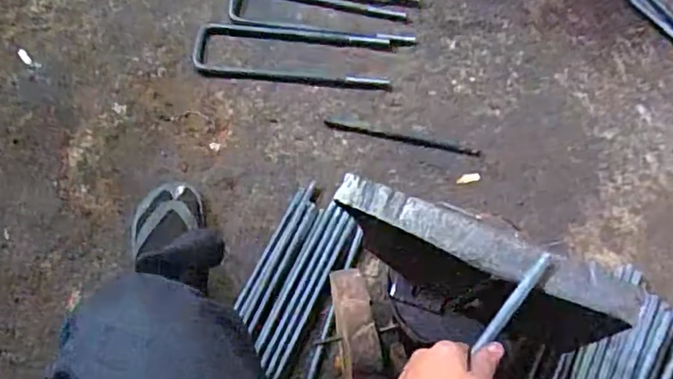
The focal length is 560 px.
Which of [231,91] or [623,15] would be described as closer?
[231,91]

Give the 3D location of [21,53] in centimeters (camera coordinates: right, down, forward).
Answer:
(-57.6, -24.8, 103.0)

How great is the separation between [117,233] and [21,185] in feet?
0.590

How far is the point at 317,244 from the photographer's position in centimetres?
88.8

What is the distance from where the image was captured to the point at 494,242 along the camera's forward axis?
0.546 metres

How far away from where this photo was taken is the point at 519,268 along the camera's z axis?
0.535 meters

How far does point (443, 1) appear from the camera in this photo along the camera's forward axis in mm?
1136

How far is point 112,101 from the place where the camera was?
1001 millimetres

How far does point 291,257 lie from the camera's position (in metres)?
0.875

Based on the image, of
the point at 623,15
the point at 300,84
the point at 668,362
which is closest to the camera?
the point at 668,362

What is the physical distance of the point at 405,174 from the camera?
3.232ft

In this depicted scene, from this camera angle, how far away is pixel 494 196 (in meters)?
0.969

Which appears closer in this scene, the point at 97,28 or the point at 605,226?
the point at 605,226

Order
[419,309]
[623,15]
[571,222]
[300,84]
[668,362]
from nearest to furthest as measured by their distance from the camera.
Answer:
[419,309], [668,362], [571,222], [300,84], [623,15]

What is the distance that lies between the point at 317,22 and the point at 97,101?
0.441 meters

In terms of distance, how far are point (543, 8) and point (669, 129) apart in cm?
35.1

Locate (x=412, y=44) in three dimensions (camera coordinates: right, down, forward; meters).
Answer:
(0.149, -0.283, 1.096)

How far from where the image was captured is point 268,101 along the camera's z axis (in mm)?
1017

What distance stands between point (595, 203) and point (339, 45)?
1.805 feet

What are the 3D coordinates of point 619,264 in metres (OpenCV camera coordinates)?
(0.462, 0.122, 0.921)

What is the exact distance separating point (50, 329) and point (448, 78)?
799 millimetres

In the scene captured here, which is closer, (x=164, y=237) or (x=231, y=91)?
(x=164, y=237)

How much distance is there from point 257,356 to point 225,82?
1.633 ft
